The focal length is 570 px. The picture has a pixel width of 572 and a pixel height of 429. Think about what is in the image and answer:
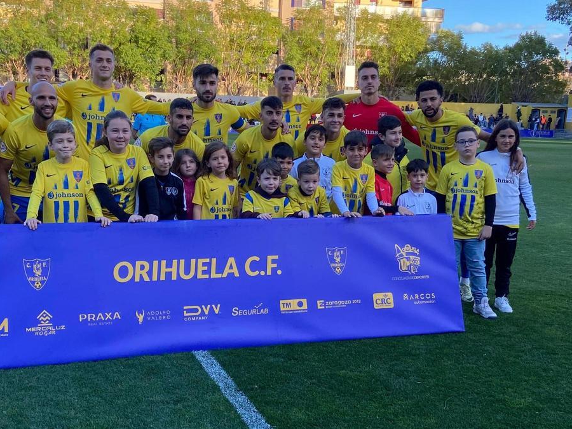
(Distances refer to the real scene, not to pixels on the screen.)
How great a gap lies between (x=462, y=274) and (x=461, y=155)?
1.40m

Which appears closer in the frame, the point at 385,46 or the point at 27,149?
the point at 27,149

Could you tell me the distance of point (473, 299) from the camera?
5673mm

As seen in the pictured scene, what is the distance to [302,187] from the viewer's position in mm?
4901

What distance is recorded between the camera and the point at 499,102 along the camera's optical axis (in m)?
62.2

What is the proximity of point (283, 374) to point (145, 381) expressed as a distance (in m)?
0.94

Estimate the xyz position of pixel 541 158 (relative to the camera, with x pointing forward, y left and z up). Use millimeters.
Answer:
(22159, -9757, 2139)

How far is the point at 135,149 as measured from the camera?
15.3 ft

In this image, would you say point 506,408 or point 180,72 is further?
point 180,72

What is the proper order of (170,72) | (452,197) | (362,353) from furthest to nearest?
(170,72)
(452,197)
(362,353)

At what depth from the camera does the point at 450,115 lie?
19.8 feet

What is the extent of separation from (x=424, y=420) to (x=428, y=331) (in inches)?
52.6

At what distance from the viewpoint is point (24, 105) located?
5.83m

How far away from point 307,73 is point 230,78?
8.99m

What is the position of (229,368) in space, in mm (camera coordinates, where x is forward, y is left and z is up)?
(4000, 401, -1097)

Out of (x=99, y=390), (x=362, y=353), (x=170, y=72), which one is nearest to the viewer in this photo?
(x=99, y=390)

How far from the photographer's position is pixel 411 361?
4223mm

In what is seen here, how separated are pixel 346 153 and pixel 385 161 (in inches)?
15.8

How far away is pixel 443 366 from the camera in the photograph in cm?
416

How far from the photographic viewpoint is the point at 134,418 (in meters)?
3.27

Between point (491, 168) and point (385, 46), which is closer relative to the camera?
point (491, 168)

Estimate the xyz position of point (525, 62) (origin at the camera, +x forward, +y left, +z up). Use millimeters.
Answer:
(60537, -24971, 15892)

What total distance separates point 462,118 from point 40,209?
421cm
